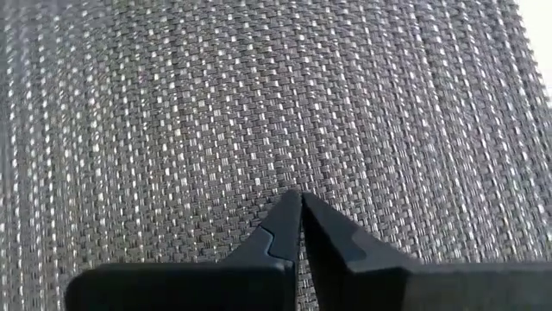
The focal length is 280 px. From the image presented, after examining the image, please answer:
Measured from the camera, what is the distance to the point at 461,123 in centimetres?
11.6

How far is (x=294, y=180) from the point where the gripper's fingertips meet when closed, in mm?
10

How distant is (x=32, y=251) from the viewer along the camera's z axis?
0.114 meters

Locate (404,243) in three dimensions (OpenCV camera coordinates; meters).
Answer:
(0.052, 0.035, 0.111)

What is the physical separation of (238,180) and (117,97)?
6.5 cm

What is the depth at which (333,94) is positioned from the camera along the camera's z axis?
0.119m

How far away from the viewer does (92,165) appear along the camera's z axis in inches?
4.62

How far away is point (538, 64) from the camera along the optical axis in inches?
4.63

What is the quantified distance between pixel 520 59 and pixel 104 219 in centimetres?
18.9

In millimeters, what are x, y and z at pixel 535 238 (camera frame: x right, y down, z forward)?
(103, 33, 109)

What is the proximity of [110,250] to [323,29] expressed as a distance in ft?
0.425

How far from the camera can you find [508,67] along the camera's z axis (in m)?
0.118

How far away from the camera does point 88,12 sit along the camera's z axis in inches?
5.00

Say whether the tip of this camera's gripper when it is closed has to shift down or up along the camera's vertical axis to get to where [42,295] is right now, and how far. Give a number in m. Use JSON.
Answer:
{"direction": "down", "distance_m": 0.038}

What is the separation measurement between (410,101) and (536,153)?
0.055 m

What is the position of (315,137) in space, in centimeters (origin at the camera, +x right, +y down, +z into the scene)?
(1.7, -0.8, 11.6)

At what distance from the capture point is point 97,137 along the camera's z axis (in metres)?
0.119

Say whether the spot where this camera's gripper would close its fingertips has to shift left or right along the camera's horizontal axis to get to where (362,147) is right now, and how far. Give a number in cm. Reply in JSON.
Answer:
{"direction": "right", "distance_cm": 2.6}

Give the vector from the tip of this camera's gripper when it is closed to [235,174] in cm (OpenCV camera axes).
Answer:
(-2.7, -1.1, 0.6)

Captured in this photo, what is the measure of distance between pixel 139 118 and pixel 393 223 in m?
0.115

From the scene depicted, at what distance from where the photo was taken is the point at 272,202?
0.371ft

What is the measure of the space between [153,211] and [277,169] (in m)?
0.054
